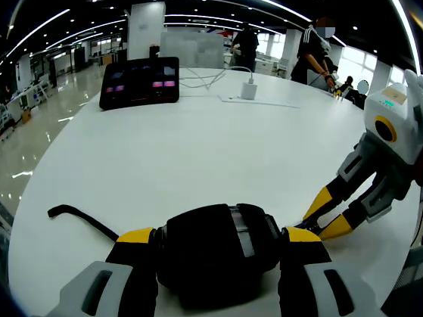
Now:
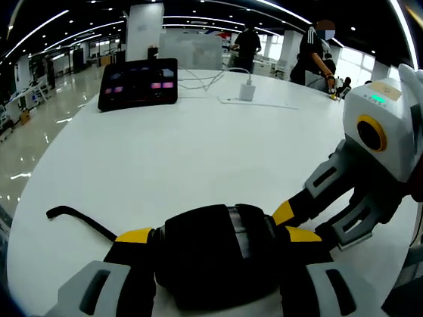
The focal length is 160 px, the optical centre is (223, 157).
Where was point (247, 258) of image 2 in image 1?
[248, 257]
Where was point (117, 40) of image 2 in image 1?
[119, 39]
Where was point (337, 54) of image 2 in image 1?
[339, 53]
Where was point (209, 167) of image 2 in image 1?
[211, 166]
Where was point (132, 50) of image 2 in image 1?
[134, 48]
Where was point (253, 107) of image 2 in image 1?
[255, 106]
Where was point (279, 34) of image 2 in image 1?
[281, 33]
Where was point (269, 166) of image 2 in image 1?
[270, 165]
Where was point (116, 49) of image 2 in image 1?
[118, 48]
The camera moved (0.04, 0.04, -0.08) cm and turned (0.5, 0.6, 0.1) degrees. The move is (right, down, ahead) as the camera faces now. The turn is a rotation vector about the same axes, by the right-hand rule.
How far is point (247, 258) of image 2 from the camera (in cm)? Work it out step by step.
Match in image 1: (248, 257)
Lens distortion: too large to triangulate
Estimated depth ≈ 6.9 cm
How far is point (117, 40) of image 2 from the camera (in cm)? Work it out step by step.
Match in image 1: (119, 39)
Lens distortion: too large to triangulate
Estimated depth ≈ 289.4 cm
